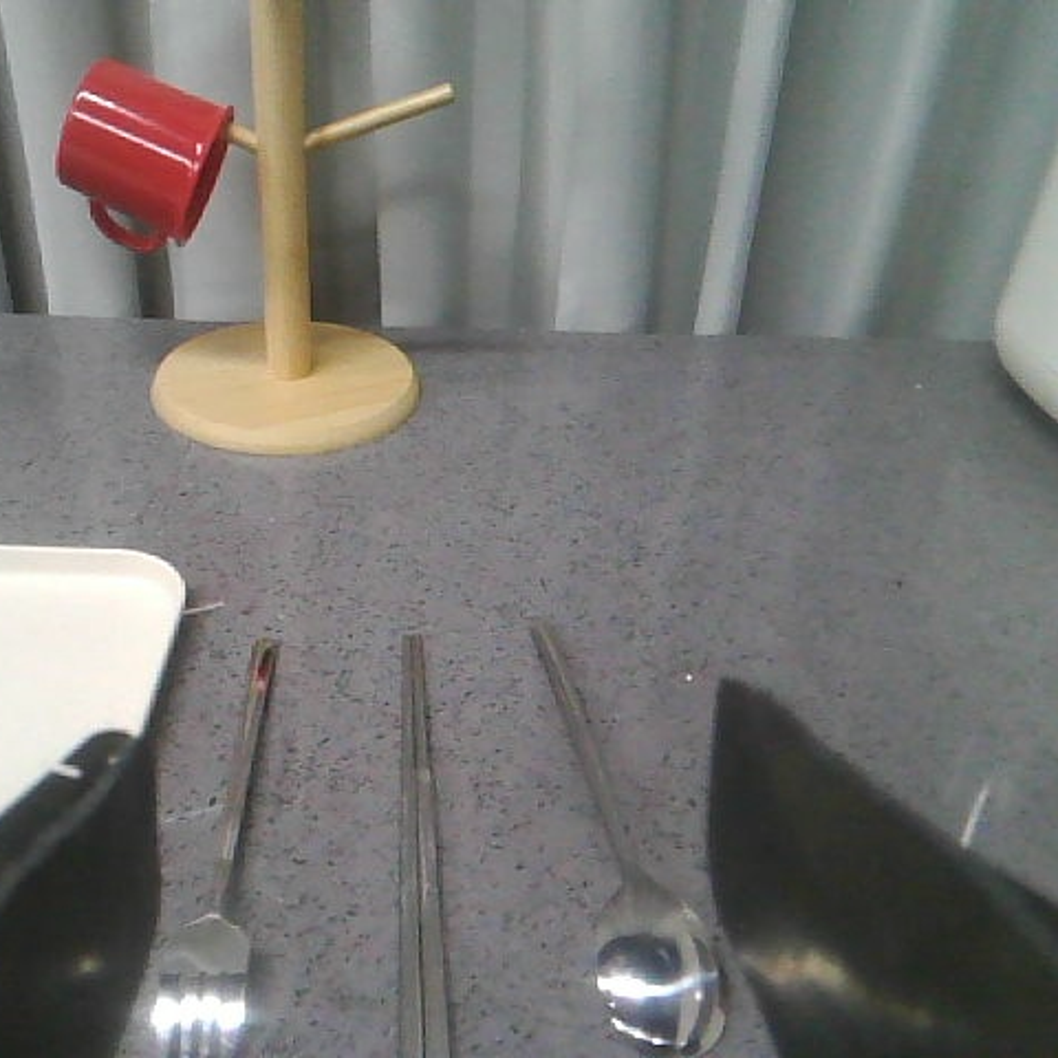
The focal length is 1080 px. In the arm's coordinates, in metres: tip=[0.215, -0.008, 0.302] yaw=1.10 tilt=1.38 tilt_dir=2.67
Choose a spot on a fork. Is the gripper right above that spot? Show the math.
Fork: at (201, 997)
Where the gripper would land: below the image
Gap right in the image ≈ -0.068 m
Gap up in the image ≈ 0.106 m
Image right, in the arm's axes = (cos(yaw), sin(yaw)) = (cos(1.10), sin(1.10)) = (0.454, 0.891)
Image up, in the arm's axes = (-sin(yaw), cos(yaw)) = (-0.891, 0.454)
Move = gap right · image right + gap up · image up = -0.068 · (0.454, 0.891) + 0.106 · (-0.891, 0.454) = (-0.125, -0.012) m
Goal = tip + move = (0.215, -0.008) + (-0.125, -0.012) = (0.090, -0.020) m
Length of the move = √((-0.125)² + (-0.012)²) = 0.126 m
Lined up (within 0.02 m)? 0.126 ≥ 0.02, so no
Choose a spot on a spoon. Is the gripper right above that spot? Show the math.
Spoon: at (657, 970)
Where the gripper would land: below the image
Gap right in the image ≈ 0.060 m
Gap up in the image ≈ 0.117 m
Image right, in the arm's axes = (cos(yaw), sin(yaw)) = (cos(1.10), sin(1.10)) = (0.454, 0.891)
Image up, in the arm's axes = (-sin(yaw), cos(yaw)) = (-0.891, 0.454)
Move = gap right · image right + gap up · image up = 0.060 · (0.454, 0.891) + 0.117 · (-0.891, 0.454) = (-0.077, 0.107) m
Goal = tip + move = (0.215, -0.008) + (-0.077, 0.107) = (0.138, 0.099) m
Length of the move = √((-0.077)² + 0.107²) = 0.132 m
Lined up (within 0.02 m)? 0.132 ≥ 0.02, so no
